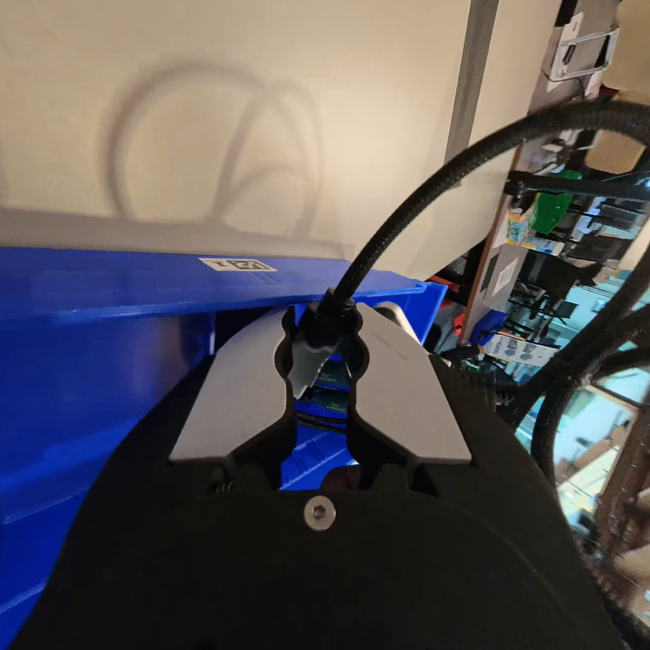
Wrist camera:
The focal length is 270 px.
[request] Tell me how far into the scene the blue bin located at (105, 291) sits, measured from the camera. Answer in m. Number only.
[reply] 0.089
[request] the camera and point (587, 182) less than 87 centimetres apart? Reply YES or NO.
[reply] YES
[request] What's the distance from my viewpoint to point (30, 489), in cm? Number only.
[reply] 18.1
